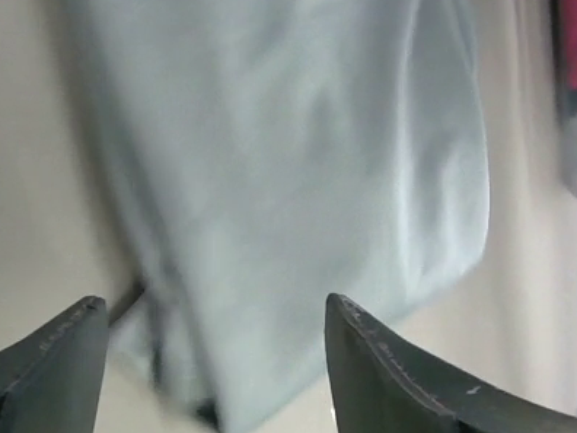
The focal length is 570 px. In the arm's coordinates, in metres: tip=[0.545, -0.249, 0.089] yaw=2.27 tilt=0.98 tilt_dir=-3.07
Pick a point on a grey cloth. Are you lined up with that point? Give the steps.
Grey cloth: at (276, 44)
Spot straight below the gripper: (98, 273)
Error right in the picture ≈ 0.065 m
Error up in the picture ≈ 0.081 m
Picture right, in the arm's axes = (cos(yaw), sin(yaw)) = (cos(2.27), sin(2.27)) = (-0.644, 0.765)
Picture up, in the arm's axes = (-sin(yaw), cos(yaw)) = (-0.765, -0.644)
Move = error right × picture right + error up × picture up = 0.065 × (-0.644, 0.765) + 0.081 × (-0.765, -0.644) = (-0.104, -0.002) m
Target = tip + move = (0.545, -0.249) + (-0.104, -0.002) = (0.441, -0.251) m
Distance to move = √((-0.104)² + (-0.002)²) = 0.104 m
Lined up (within 0.02 m)? 0.104 ≥ 0.02, so no
